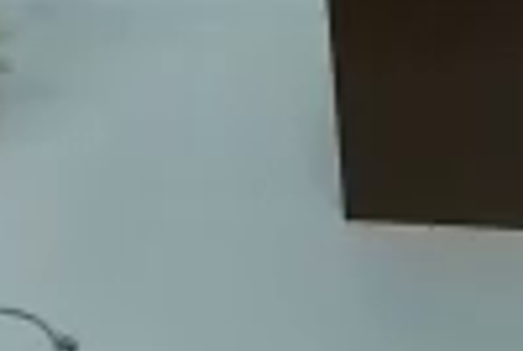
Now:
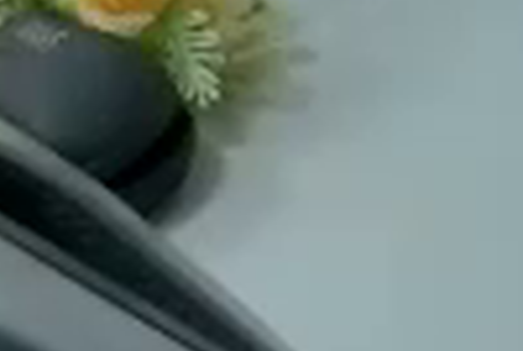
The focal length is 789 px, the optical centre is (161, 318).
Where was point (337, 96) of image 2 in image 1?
[18, 102]
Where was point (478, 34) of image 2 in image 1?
[149, 44]
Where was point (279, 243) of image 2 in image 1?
out of view
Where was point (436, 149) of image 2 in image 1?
[84, 145]
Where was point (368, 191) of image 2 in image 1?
[19, 182]
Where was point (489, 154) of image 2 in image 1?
[126, 148]
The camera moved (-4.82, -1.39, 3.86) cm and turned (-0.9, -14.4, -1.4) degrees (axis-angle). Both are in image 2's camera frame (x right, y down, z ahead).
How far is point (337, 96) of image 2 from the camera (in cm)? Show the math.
In image 1: (18, 102)
Lens distortion: too large to triangulate
Depth ≈ 32.1 cm
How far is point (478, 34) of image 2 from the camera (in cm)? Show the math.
In image 1: (149, 44)
Lens distortion: too large to triangulate
Depth ≈ 32.2 cm
